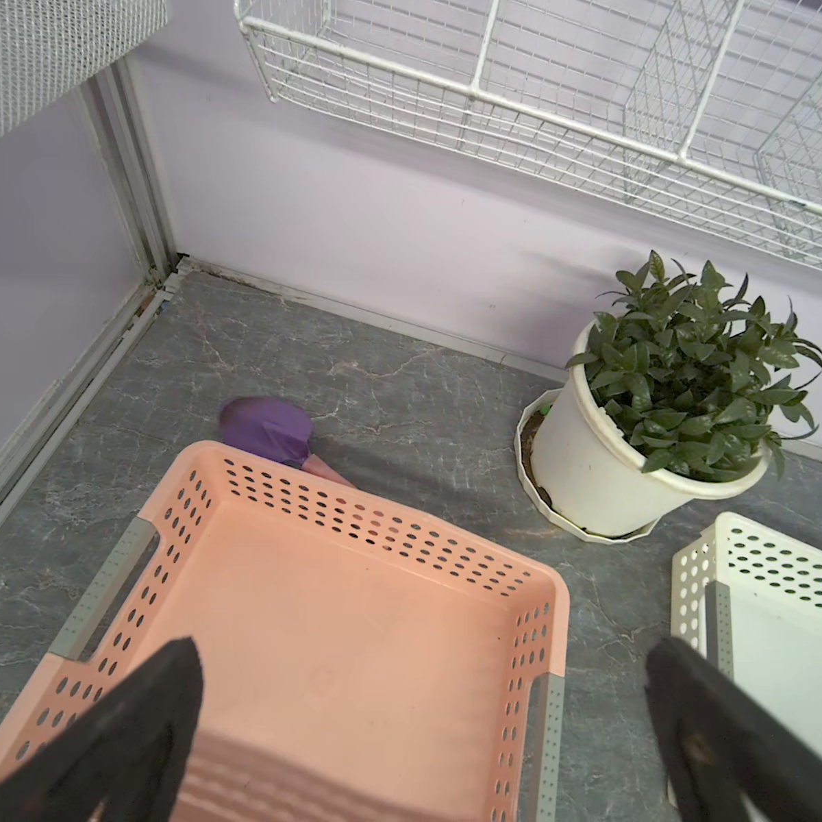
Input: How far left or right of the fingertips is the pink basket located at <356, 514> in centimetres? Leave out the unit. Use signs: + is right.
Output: -4.5
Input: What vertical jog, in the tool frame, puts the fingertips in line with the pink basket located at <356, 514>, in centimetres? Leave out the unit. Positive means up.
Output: -14.8
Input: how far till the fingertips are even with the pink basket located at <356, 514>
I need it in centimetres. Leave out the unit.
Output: 22.6
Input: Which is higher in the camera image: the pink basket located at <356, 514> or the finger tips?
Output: the pink basket located at <356, 514>
